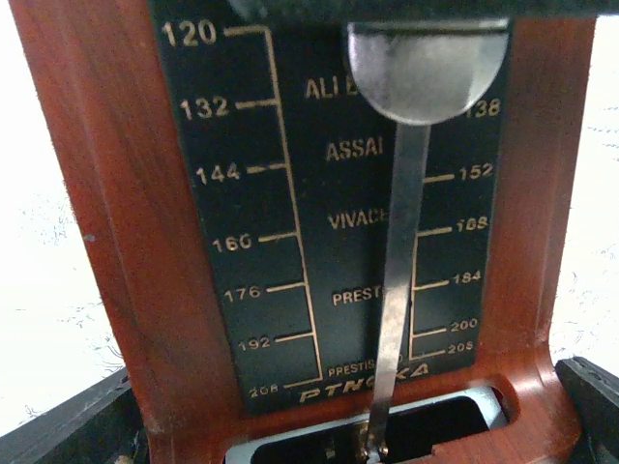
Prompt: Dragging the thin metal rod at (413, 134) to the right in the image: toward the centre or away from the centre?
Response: away from the centre

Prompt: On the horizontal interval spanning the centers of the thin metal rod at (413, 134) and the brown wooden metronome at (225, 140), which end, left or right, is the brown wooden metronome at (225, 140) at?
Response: left

